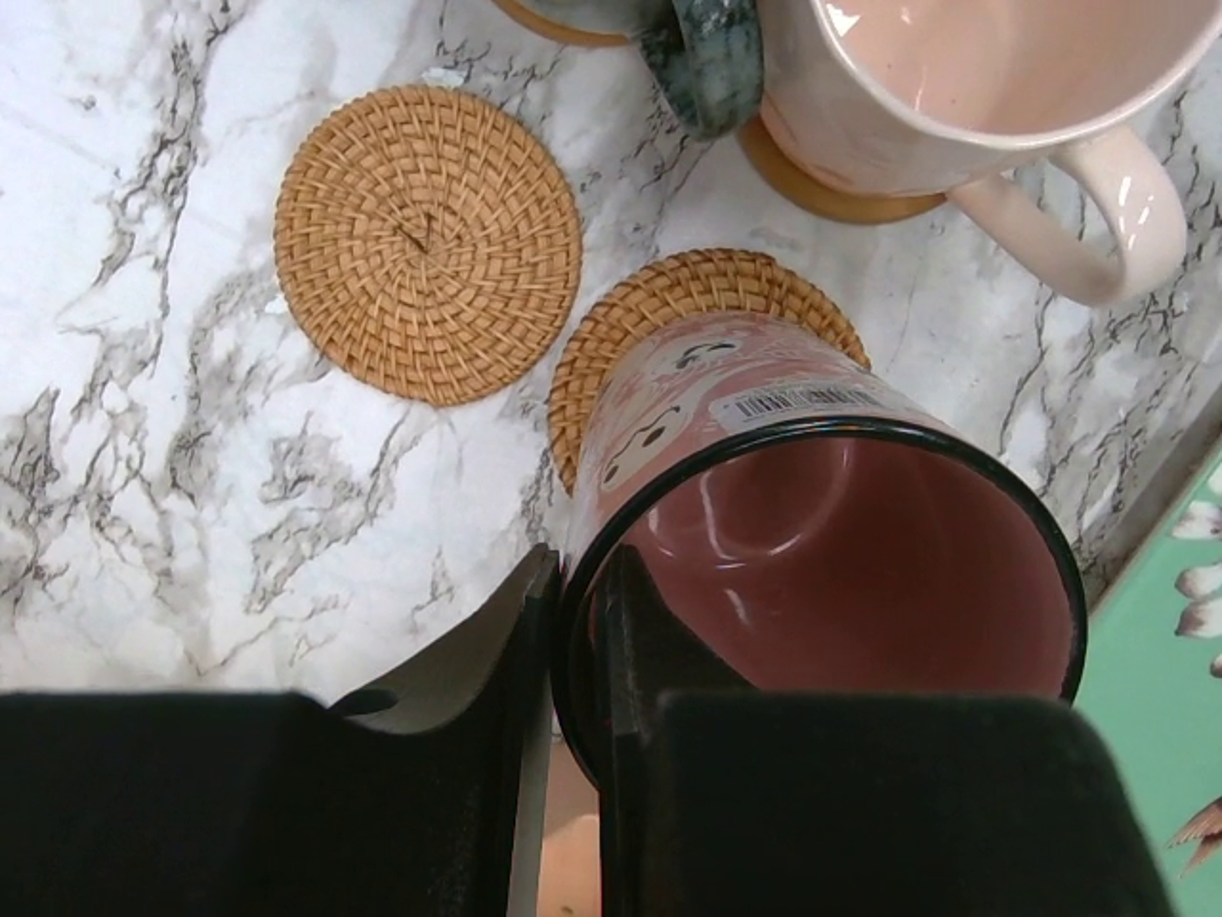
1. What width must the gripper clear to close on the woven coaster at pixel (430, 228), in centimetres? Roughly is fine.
10 centimetres
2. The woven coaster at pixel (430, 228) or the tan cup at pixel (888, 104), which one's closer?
the tan cup
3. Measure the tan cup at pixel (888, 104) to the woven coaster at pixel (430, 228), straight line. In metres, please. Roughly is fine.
0.15 metres
